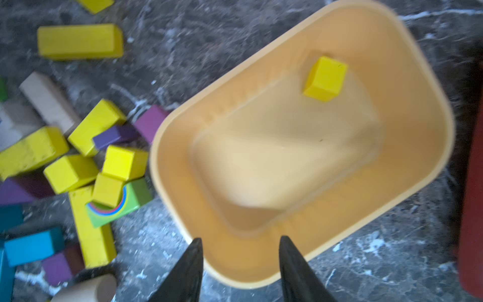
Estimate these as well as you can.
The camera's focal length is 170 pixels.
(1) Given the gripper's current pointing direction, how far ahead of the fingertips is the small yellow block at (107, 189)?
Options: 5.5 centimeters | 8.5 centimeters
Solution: 8.5 centimeters
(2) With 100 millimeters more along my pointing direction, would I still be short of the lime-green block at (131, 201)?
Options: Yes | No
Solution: No
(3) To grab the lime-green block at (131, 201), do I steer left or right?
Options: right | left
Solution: left
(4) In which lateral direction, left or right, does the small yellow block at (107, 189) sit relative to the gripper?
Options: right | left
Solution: left
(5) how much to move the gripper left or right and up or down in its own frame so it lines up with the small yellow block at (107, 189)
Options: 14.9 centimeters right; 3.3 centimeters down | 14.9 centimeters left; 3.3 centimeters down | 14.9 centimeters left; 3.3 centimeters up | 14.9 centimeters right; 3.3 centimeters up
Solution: 14.9 centimeters left; 3.3 centimeters down
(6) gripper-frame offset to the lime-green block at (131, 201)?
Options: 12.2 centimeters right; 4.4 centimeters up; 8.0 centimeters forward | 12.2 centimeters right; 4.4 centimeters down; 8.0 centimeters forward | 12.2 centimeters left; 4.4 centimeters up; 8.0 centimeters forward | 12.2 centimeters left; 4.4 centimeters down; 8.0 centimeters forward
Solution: 12.2 centimeters left; 4.4 centimeters down; 8.0 centimeters forward
